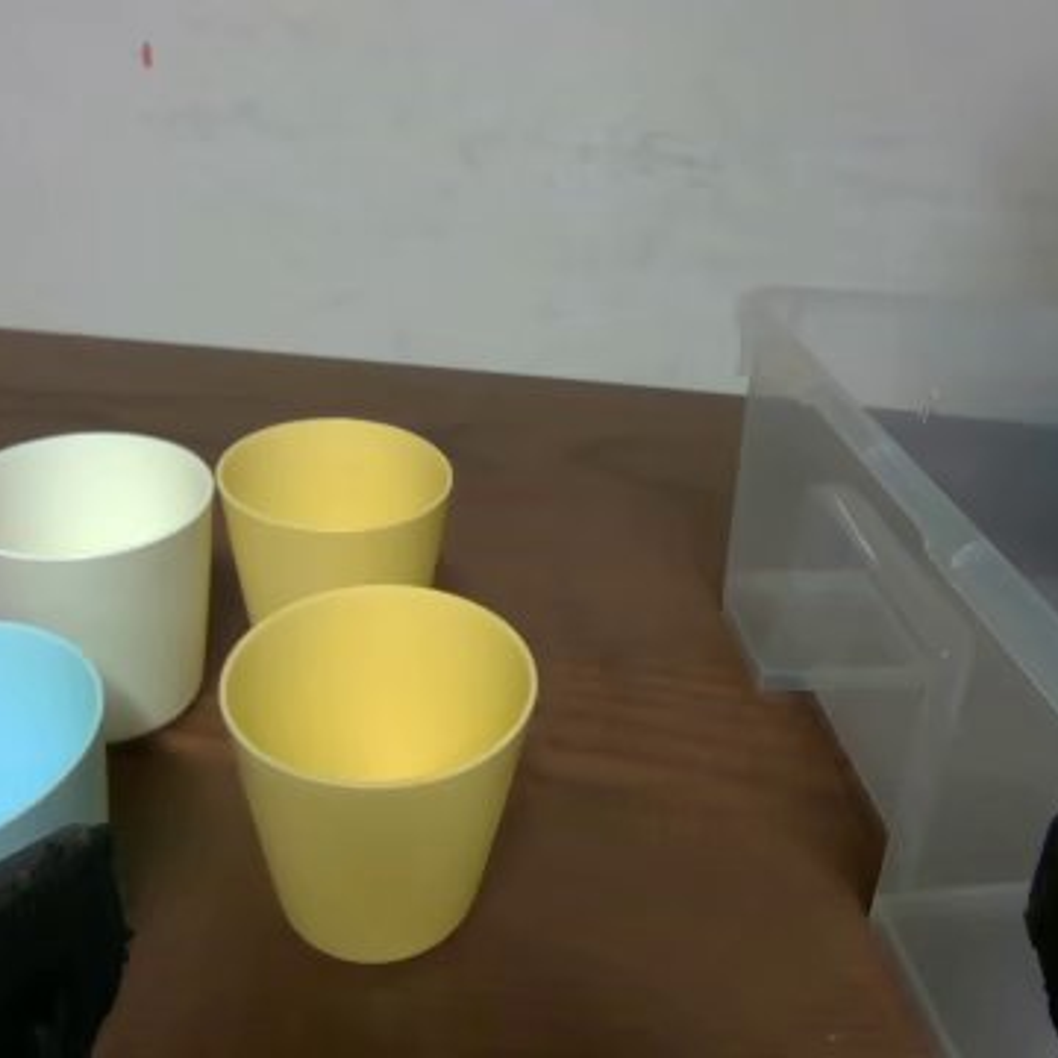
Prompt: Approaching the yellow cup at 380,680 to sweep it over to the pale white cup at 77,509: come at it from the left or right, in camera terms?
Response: right

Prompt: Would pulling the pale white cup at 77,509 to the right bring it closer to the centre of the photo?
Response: yes

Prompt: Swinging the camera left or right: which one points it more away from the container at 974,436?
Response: left

